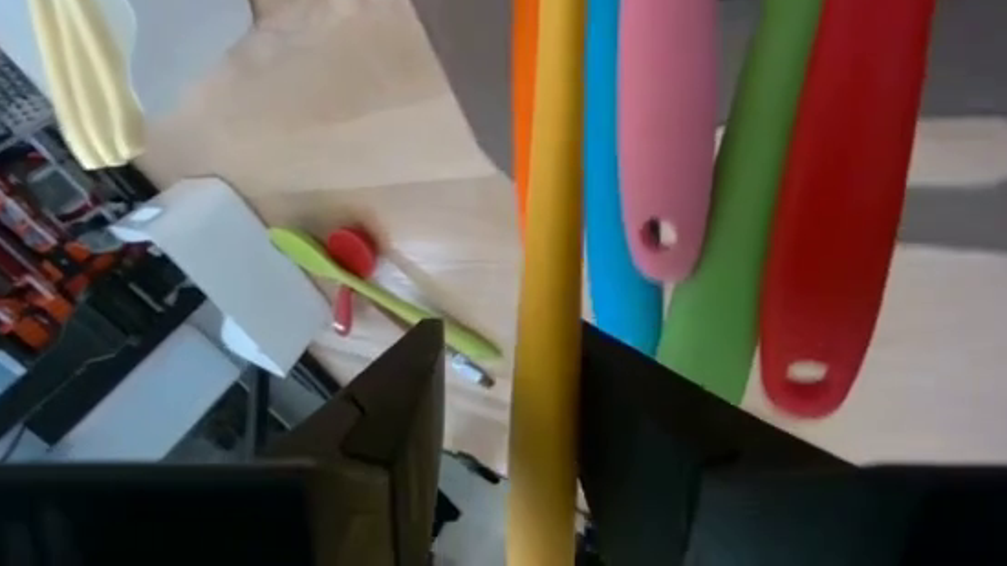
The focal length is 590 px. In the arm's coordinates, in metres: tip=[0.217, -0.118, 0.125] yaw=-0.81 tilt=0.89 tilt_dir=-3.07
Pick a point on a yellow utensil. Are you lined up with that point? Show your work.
Yellow utensil: pixel (548, 237)
Where the gripper would land if it went straight down: (600, 208)
Error right in the image ≈ 0.001 m
Error up in the image ≈ 0.024 m (measured parallel to the ground, though from here the point appears below the landing spot)
Image right, in the arm's axes = (cos(yaw), sin(yaw)) = (cos(-0.81), sin(-0.81)) = (0.689, -0.724)
Image up, in the arm's axes = (-sin(yaw), cos(yaw)) = (0.724, 0.689)
Move = error right × image right + error up × image up = 0.001 × (0.689, -0.724) + 0.024 × (0.724, 0.689) = (0.018, 0.016) m
Goal = tip + move = (0.217, -0.118) + (0.018, 0.016) = (0.235, -0.102) m
Length of the move = √(0.018² + 0.016²) = 0.024 m
Lined up (within 0.02 m)? 0.024 ≥ 0.02, so no
